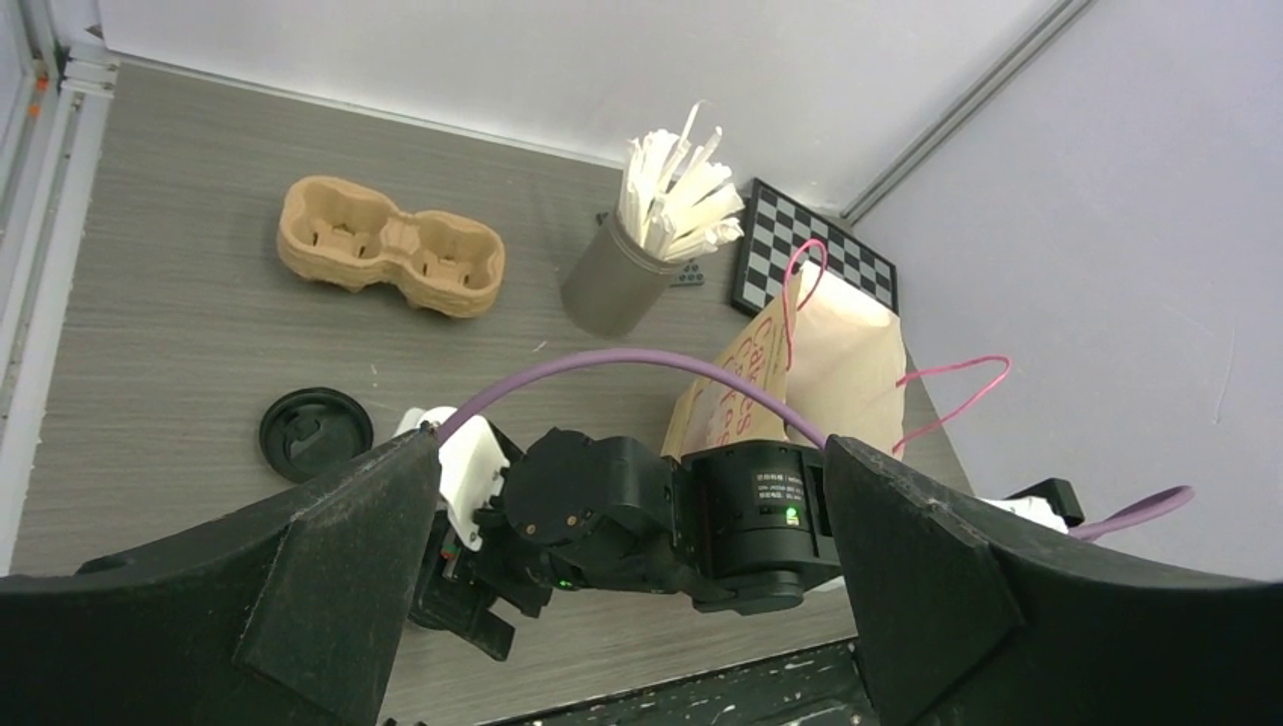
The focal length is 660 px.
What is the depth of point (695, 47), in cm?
87.9
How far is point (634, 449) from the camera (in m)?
0.310
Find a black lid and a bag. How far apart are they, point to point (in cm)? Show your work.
Black lid: at (313, 427), depth ≈ 58.4 cm
Bag: at (840, 386), depth ≈ 65.9 cm
Difference across the image ≈ 49.6 cm
Depth difference = 65.9 - 58.4 = 7.5 cm
Straight-line distance = √(difference across the image² + depth difference²) = √(49.6² + 7.5²) = 50.2 cm
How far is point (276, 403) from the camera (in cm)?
57.2
